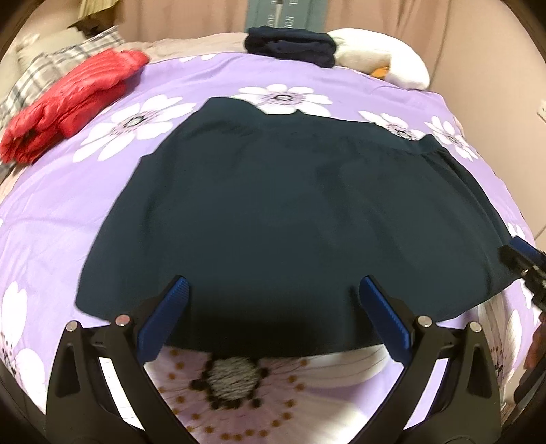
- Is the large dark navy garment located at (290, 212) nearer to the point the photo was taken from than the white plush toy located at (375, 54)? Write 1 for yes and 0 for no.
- 1
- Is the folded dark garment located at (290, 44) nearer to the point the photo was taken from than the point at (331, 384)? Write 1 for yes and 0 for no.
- 0
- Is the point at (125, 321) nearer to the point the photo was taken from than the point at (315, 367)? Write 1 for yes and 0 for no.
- 1
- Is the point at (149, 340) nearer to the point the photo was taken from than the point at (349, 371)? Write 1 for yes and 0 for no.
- 1
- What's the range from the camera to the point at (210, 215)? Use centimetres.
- Approximately 15.9 cm.
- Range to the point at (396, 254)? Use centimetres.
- Approximately 15.3 cm.
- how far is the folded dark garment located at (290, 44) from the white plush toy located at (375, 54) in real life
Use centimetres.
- Approximately 34.8 cm.
